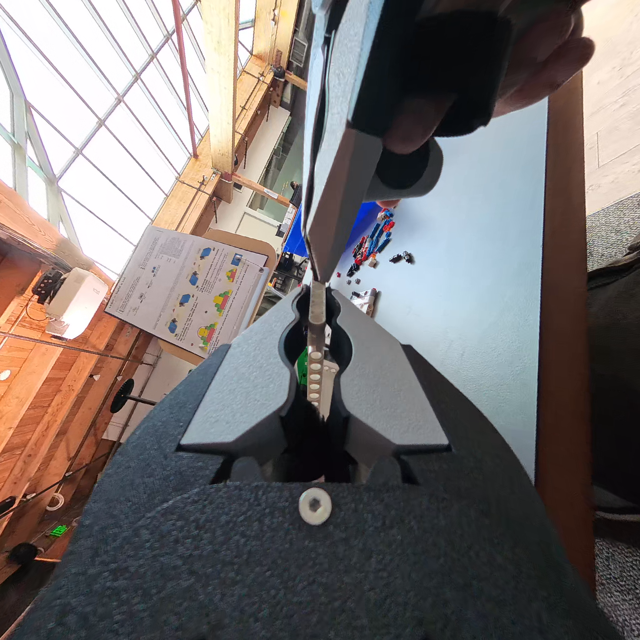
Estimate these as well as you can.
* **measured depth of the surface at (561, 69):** 10.6 centimetres
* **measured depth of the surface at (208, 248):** 70.5 centimetres
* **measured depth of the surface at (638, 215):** 73.8 centimetres
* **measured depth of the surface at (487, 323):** 14.4 centimetres
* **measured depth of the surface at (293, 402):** 7.5 centimetres
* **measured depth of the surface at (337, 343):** 10.9 centimetres
